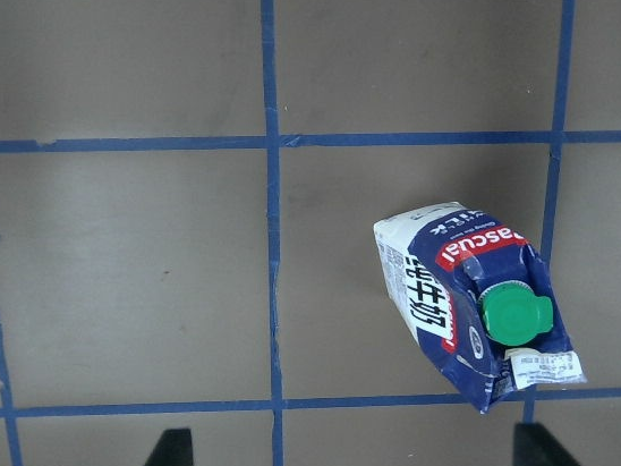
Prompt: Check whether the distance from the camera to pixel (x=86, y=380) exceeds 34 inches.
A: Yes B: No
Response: B

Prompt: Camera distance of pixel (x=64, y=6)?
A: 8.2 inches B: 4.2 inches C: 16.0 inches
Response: C

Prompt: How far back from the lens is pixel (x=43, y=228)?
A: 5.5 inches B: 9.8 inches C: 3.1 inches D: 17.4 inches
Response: D

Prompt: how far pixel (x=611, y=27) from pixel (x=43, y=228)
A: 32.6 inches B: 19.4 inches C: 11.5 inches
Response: B

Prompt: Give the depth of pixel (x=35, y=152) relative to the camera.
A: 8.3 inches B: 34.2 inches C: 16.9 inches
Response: C

